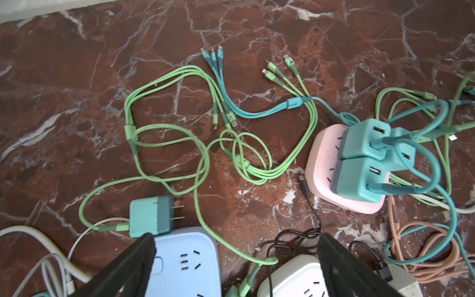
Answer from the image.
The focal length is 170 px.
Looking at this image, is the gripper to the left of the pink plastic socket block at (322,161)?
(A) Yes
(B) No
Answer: A
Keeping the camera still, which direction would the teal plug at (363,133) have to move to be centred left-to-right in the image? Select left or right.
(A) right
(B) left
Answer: B
